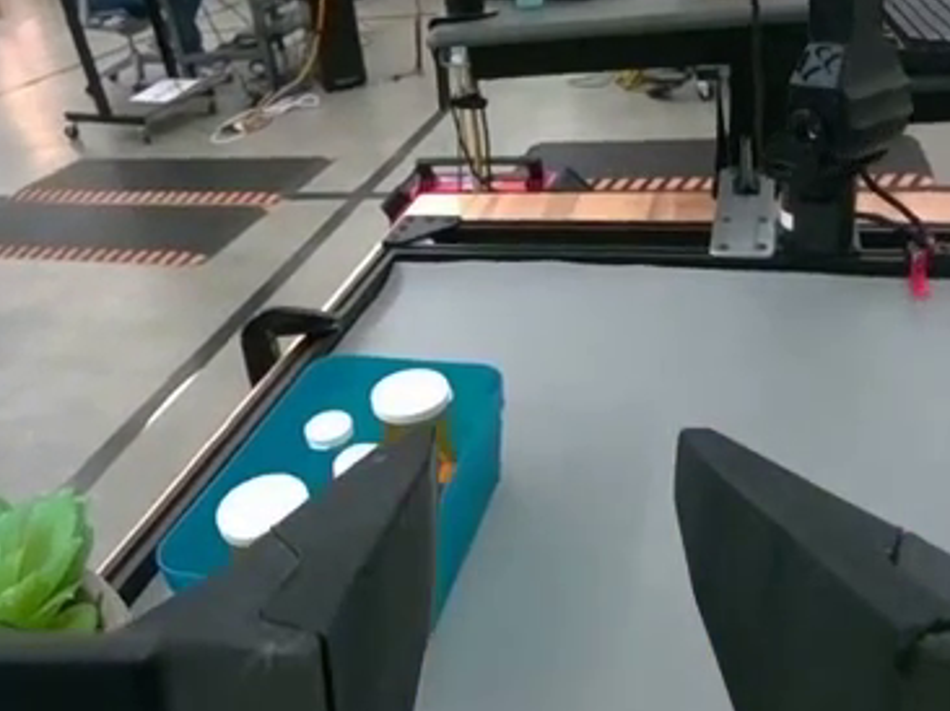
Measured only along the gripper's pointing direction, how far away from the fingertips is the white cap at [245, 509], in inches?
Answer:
~10.0 in
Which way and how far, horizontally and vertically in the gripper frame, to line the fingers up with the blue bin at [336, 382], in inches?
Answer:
left 4.1 in and down 6.5 in
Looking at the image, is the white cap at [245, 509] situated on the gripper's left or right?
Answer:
left
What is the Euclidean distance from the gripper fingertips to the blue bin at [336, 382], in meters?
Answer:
~0.428 m
